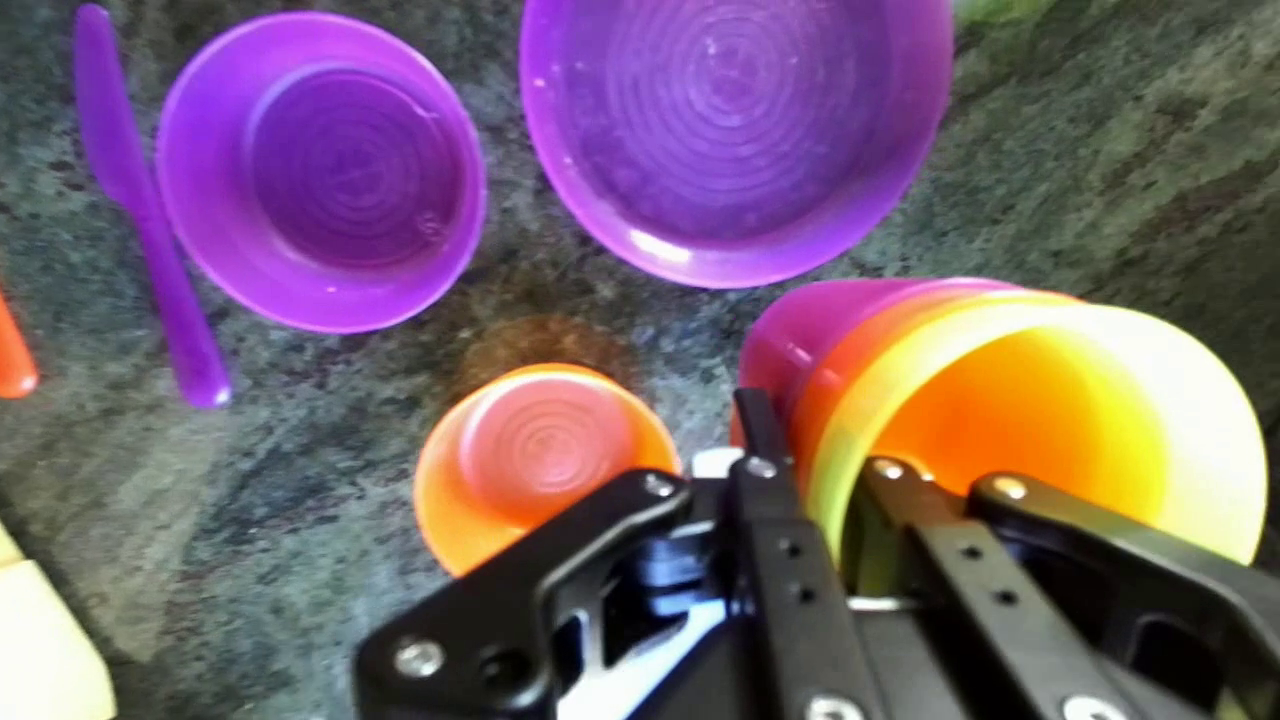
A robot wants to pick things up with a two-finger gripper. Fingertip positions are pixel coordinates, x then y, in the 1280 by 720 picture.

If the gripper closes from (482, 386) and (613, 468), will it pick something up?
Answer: No

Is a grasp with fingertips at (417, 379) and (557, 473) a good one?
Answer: Yes

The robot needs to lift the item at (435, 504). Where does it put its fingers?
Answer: [[464, 353], [549, 464]]

